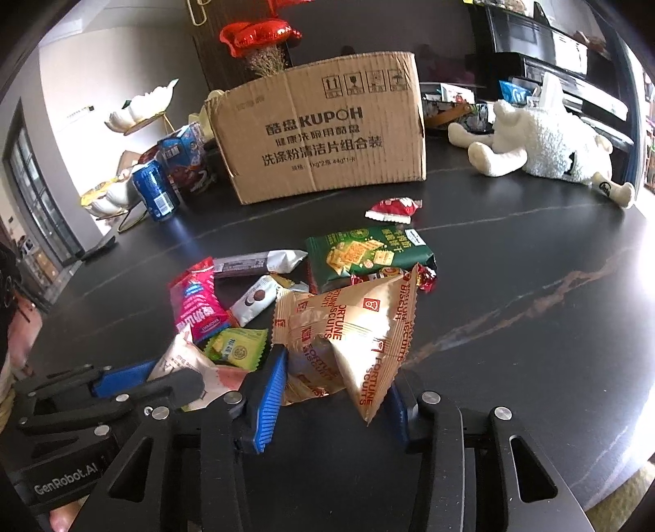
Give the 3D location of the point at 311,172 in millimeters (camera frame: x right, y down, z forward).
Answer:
(-22, -123, 265)

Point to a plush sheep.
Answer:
[544,147]

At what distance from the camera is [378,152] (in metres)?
0.240

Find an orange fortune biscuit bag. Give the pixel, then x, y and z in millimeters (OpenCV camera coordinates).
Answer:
(360,327), at (11, 18, 96)

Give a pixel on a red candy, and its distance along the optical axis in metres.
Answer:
(392, 206), 0.192 metres

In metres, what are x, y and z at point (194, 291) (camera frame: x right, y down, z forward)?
(-0.104, 0.007, 0.173)

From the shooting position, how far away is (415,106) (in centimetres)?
19.4

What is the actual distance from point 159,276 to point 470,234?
13.25 inches

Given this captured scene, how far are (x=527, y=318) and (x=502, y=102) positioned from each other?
1.034 feet

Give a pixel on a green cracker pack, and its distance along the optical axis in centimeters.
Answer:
[364, 254], 17.1 centimeters

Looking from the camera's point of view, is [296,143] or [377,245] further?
[296,143]

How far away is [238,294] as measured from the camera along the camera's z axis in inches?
7.79

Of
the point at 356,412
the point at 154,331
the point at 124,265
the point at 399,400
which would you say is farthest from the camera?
the point at 124,265

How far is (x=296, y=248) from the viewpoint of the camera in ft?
0.743

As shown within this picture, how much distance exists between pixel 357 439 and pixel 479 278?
0.443ft

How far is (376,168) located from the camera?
10.04 inches

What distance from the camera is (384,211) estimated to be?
0.192 meters

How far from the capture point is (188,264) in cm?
25.3

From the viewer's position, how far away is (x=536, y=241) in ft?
0.558

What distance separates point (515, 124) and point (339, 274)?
0.337 m

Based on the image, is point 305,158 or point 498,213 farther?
point 305,158
